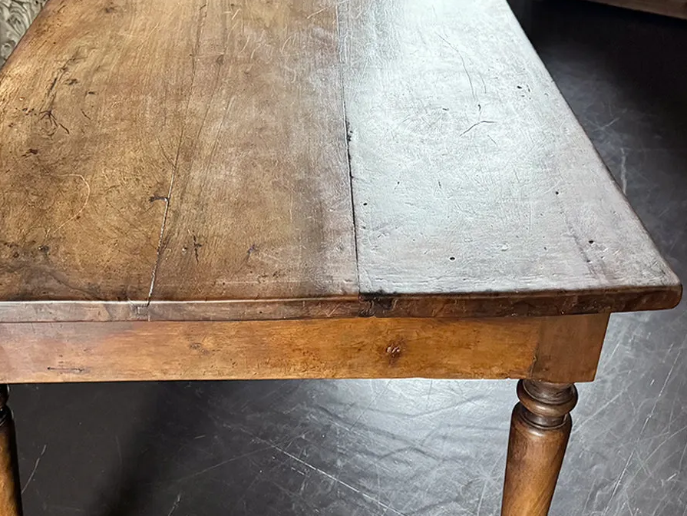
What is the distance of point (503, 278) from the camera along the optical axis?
1021mm

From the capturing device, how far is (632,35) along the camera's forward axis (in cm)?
390

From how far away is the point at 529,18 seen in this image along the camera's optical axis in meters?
4.01

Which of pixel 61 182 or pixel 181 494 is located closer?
pixel 61 182

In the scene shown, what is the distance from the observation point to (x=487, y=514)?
68.9 inches

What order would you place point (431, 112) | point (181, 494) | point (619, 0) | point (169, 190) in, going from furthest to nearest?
1. point (619, 0)
2. point (181, 494)
3. point (431, 112)
4. point (169, 190)

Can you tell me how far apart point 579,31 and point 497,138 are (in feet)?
9.26

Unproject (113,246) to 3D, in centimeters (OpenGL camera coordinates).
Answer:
(-25, 1, -103)

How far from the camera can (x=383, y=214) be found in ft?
3.65

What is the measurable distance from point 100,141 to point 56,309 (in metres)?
0.34

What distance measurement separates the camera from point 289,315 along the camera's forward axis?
38.4 inches

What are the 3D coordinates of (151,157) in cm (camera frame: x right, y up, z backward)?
(-24, 13, -119)

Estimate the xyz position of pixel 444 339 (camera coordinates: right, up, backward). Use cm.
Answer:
(11, -9, -111)

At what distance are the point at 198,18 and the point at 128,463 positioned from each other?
0.83 m

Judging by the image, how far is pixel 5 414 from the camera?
1.18 metres

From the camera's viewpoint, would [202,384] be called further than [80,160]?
Yes

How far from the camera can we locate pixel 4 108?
1287 mm

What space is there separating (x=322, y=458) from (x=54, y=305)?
0.99 metres

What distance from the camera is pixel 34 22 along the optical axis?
1.56m

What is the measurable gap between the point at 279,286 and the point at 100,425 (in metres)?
1.03

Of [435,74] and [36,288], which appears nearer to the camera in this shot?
[36,288]

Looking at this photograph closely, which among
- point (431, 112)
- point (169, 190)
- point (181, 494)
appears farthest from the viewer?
point (181, 494)

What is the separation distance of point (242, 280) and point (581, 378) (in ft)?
1.40
